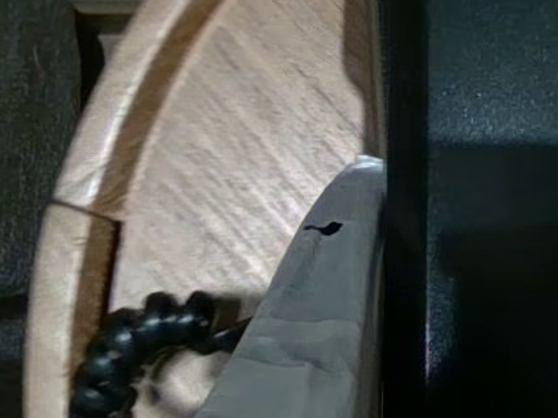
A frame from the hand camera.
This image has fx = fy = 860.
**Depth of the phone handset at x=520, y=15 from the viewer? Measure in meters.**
0.097 m.

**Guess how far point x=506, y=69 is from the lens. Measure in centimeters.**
Roughly 9.6 cm from the viewpoint.

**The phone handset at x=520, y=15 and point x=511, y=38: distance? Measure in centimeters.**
Around 0.3 cm.

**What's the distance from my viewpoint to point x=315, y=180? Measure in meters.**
Looks like 0.256 m.

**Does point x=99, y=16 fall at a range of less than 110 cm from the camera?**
Yes

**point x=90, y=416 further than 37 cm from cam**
No

